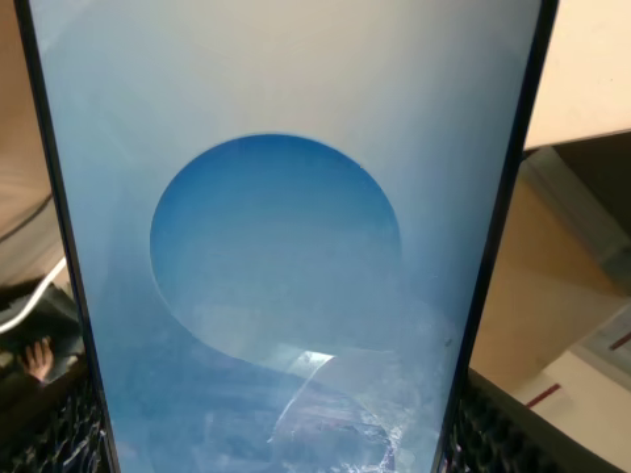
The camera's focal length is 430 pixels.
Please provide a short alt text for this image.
A glossy blue panel with a circular design, seen at close range.
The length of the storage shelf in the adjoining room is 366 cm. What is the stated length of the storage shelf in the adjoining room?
366 cm
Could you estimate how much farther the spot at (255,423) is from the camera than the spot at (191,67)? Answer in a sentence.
The spot at (255,423) is farther by 2.5 cm.
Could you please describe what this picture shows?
The picture shows a flat, dark-edged panel with a pale-to-blue gradient and a large blue circular shape, with light reflecting near its lower part and tan and white surfaces in the background.
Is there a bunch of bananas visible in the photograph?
No, there is not.
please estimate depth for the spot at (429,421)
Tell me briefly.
Looks like 8.9 cm.
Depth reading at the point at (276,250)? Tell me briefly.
Maybe 7.6 cm.
